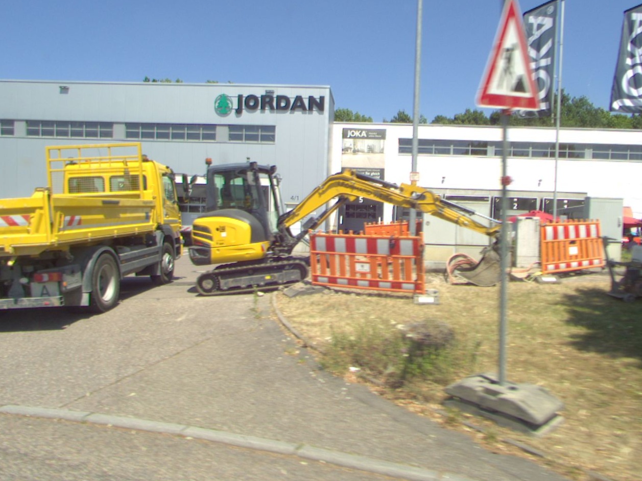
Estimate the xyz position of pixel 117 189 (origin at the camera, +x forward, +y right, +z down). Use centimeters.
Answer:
(1095, -439, -106)

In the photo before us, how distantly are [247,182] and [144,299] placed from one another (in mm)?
3246

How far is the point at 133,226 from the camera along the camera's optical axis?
381 inches

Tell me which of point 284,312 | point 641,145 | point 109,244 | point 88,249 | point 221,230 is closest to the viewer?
point 284,312

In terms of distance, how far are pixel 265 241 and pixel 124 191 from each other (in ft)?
11.2

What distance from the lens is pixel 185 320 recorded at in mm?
7589

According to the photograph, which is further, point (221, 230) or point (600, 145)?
point (600, 145)

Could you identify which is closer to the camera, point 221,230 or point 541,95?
point 541,95

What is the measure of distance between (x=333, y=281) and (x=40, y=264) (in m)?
4.63

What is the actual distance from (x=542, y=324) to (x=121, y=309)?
6.65 metres

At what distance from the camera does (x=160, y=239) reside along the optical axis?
11.3m

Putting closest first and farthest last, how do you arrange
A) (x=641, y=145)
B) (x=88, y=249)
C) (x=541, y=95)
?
1. (x=541, y=95)
2. (x=88, y=249)
3. (x=641, y=145)

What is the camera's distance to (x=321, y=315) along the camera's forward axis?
7.41m

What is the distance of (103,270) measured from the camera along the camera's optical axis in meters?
8.71

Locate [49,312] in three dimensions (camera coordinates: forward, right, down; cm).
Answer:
(867, -460, 117)

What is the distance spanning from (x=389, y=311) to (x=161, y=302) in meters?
4.19

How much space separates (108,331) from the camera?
7.15 metres

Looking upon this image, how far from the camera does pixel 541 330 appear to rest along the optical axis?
20.5 feet

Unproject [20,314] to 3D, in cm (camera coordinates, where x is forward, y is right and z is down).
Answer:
(859, -504, 119)

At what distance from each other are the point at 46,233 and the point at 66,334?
4.46 ft

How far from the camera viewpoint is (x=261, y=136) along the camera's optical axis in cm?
3585

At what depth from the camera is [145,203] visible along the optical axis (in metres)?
10.2

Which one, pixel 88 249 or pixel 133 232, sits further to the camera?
pixel 133 232
